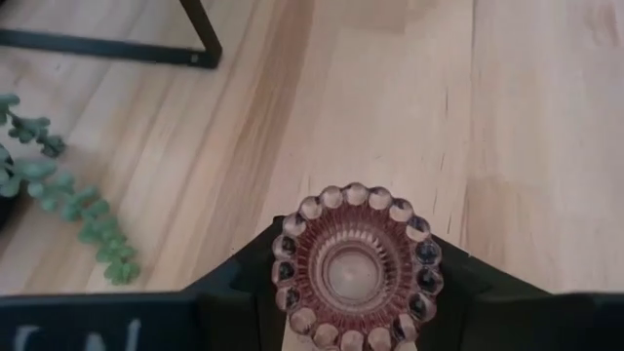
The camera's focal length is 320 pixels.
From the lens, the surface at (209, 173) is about 194 millimetres away.
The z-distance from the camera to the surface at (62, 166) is 205 millimetres.
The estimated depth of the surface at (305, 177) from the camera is 188 millimetres.
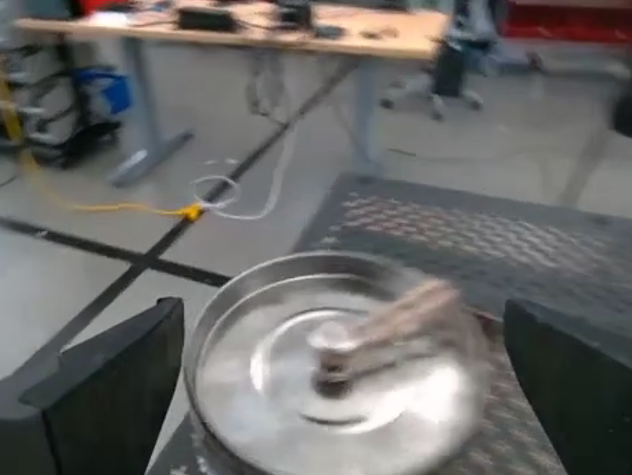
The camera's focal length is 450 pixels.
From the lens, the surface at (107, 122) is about 2966 millimetres away.
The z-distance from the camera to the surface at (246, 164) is 2647 millimetres.
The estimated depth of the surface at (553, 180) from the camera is 2496 millimetres.
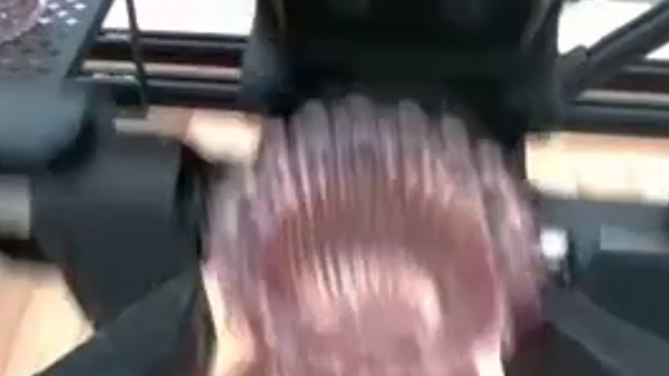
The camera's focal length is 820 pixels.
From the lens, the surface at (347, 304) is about 102 millimetres away.
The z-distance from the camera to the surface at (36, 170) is 142 millimetres.
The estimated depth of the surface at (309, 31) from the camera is 148 millimetres.
